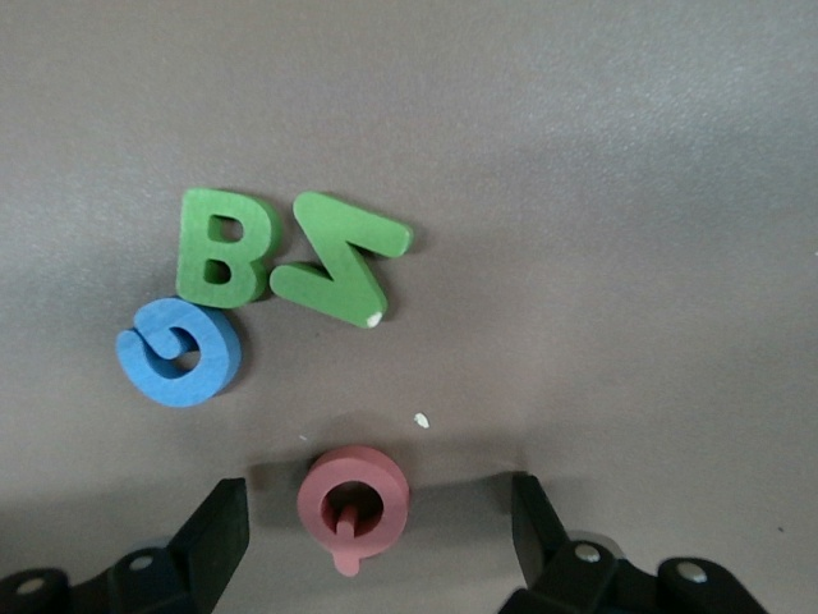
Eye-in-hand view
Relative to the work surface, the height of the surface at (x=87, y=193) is 0.0 cm.
